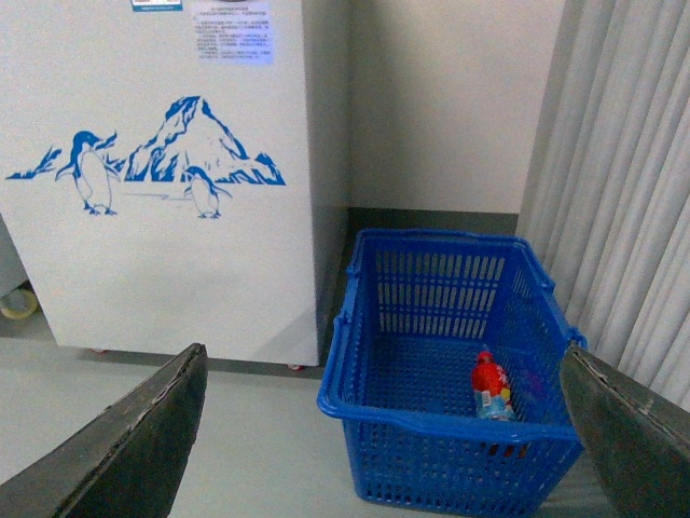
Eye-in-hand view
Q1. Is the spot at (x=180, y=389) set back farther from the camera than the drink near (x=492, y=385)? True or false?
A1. false

